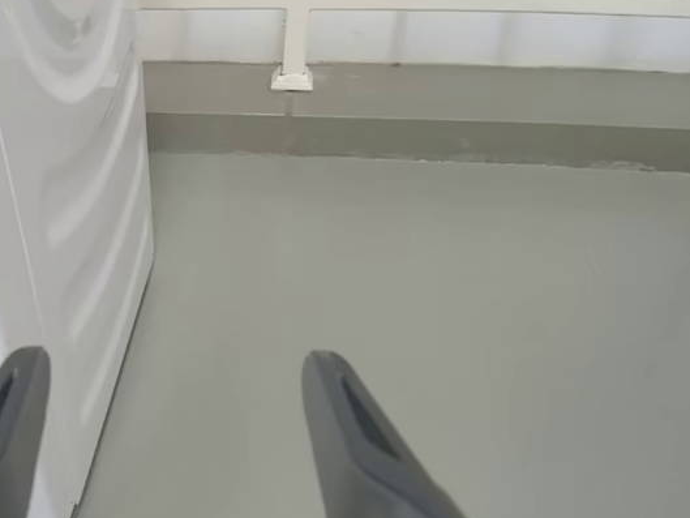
Prompt: From where this photo was taken, how far away is the spot at [90, 60] in centimeters? Tell me briefly.
Response: Close to 44.0 centimetres.

Prompt: What's the camera depth reading for the spot at [46, 322] in centimeters? Tell me briefly.
Response: It's 38.3 centimetres away.

Prompt: Looking at this photo, what's the depth of the spot at [111, 189] in centimeters? Tell me briefly.
Response: About 52.6 centimetres.

Prompt: What's the difference between how far the spot at [496, 415] is and how far the spot at [12, 150] is from the camera in centimeters? Tell me briefly.
Response: 32.7 centimetres more distance.

Prompt: Estimate depth: the spot at [258, 390]. Use centimeters. Tell me briefly.
Response: Roughly 62.8 centimetres from the viewpoint.

Prompt: The spot at [158, 16] is how far from the spot at [258, 390] in centimeters? Tell me briefly.
Response: The distance is about 73.5 centimetres.

Prompt: How far away from the viewer does the spot at [158, 16] sit in centimeters? Tell me briefly.
Response: 106.0 centimetres, roughly.

